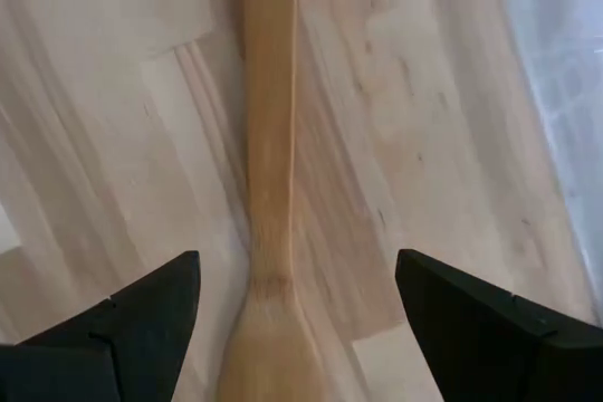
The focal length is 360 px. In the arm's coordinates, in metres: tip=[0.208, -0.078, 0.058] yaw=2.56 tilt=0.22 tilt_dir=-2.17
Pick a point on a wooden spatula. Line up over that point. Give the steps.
Wooden spatula: at (269, 369)
Going straight down, the gripper lands at: (292, 221)
Offset right in the image ≈ -0.011 m
Offset up in the image ≈ -0.076 m
Image right, in the arm's axes = (cos(yaw), sin(yaw)) = (cos(2.56), sin(2.56)) = (-0.836, 0.549)
Image up, in the arm's axes = (-sin(yaw), cos(yaw)) = (-0.549, -0.836)
Move = offset right · image right + offset up · image up = -0.011 · (-0.836, 0.549) + (-0.076) · (-0.549, -0.836) = (0.051, 0.057) m
Target = tip + move = (0.208, -0.078) + (0.051, 0.057) = (0.259, -0.021) m
Length of the move = √(0.051² + 0.057²) = 0.076 m
Already lined up (within 0.02 m)? 0.076 ≥ 0.02, so no
